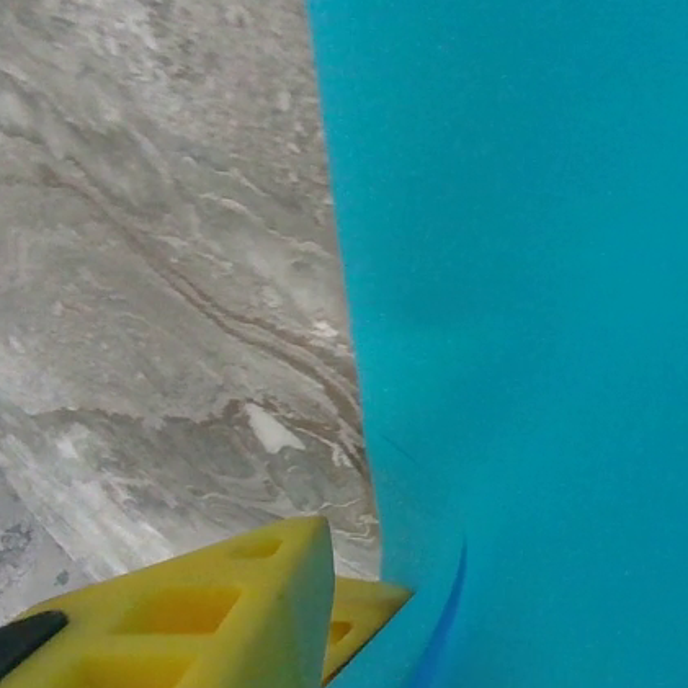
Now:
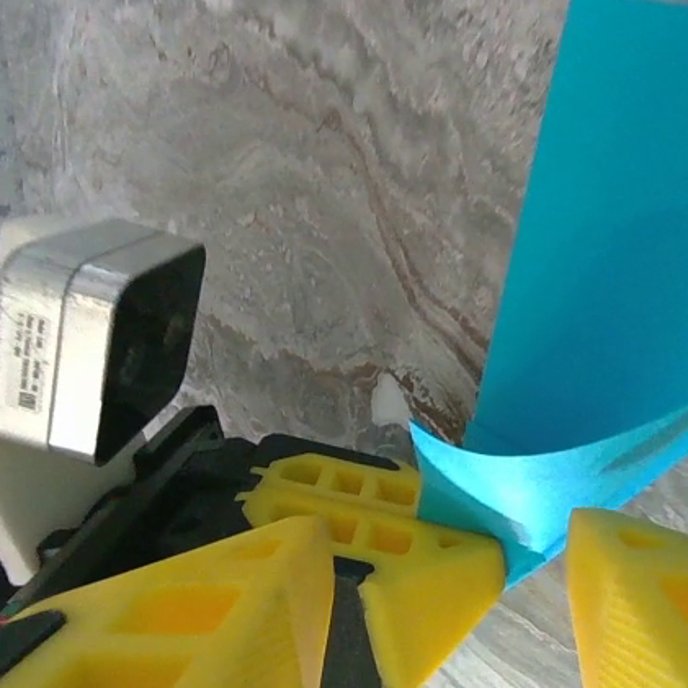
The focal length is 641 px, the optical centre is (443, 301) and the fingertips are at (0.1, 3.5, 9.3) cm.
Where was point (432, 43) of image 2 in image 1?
[64, 50]
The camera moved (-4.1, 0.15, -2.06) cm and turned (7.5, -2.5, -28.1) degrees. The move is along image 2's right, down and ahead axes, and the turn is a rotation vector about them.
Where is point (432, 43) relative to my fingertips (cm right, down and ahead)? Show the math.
Same point in image 1: (64, 50)
Lens distortion: small
With the camera's turn undone = (64, 50) rotated by (-7.5, 2.5, 28.1) degrees = (249, 14)
Parallax in x = 249 - 432 = -183 px
Pixels from centre = 249 - 443 = -194 px
Depth = (focal length × move right - pixels from centre × move ahead) / parallax = (641 × (-4.1) - (-194) × (-2.06)) / (-183) = (-2628.1 - 399.64) / (-183) = -3027.74 / (-183) = 16.5 cm
Right of the camera = (x - centre x) × depth / focal length = (432 - 443) × 16.5 / 641 = -0.3 cm
Down from the camera = (y - centre y) × depth / focal length = (43 - 301) × 16.5 / 641 = -6.6 cm
Offset = (right, down, depth) - fingertips = (-0.3, -6.6, 16.5) - (0.1, 3.5, 9.3) = (-0.4, -10.1, 7.2) cm
Between the fingers? no
